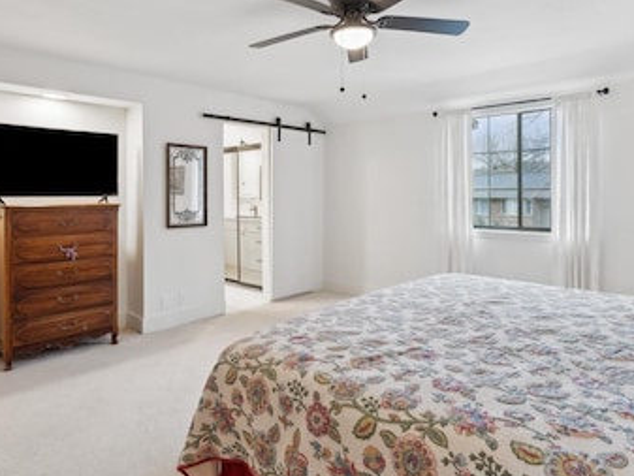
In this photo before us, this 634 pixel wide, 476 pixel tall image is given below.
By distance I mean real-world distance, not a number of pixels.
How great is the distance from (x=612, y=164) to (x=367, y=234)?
2.68 meters

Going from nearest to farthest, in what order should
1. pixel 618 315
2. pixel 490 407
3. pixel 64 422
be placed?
1. pixel 490 407
2. pixel 618 315
3. pixel 64 422

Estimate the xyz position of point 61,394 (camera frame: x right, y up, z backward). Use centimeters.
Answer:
(-165, -98, -307)

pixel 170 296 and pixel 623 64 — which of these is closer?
pixel 623 64

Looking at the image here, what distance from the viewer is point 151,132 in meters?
4.16

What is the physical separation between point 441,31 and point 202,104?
9.58 feet

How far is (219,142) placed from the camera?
4.73m

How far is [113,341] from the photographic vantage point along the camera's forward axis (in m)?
4.04

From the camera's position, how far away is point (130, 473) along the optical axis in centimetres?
226

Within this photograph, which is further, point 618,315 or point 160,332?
point 160,332

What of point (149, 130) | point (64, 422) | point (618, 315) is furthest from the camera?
point (149, 130)

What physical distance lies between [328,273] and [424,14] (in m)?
3.97

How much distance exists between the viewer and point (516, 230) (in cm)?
447

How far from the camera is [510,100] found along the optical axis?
4.25 metres

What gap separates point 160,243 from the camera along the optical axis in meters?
4.35

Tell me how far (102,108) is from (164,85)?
25.0 inches

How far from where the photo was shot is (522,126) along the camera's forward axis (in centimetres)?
435

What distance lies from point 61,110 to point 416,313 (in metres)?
3.64

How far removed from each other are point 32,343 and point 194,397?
151cm

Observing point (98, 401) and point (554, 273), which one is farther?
point (554, 273)

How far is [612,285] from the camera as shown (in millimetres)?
3913

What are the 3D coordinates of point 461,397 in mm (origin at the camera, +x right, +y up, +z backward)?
(401, -431, -1304)

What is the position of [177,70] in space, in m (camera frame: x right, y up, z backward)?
(-1.23, 1.51, -3.89)
